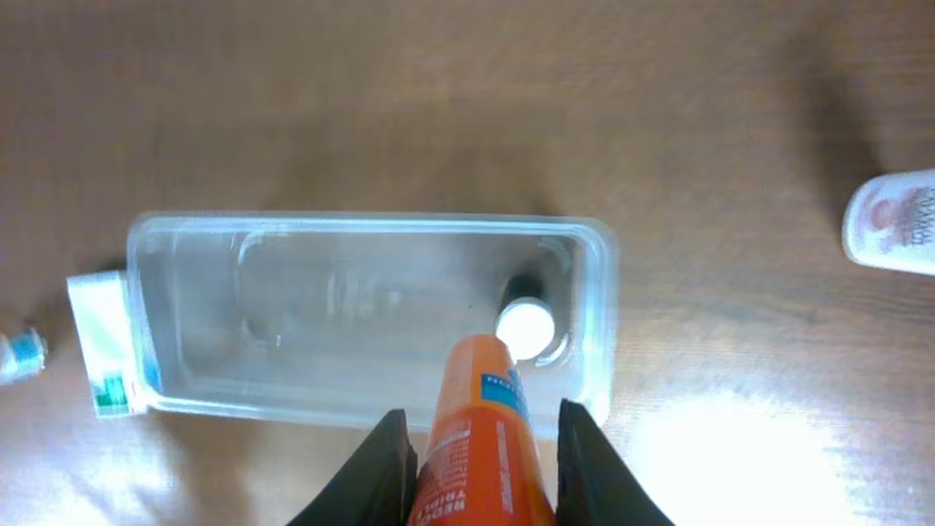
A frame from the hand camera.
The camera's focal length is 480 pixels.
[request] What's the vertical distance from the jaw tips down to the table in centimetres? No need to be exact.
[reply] approximately 29 cm
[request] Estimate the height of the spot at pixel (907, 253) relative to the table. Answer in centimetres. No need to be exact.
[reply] approximately 6 cm
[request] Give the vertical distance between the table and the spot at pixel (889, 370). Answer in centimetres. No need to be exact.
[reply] approximately 0 cm
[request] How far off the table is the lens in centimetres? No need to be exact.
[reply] approximately 38 cm
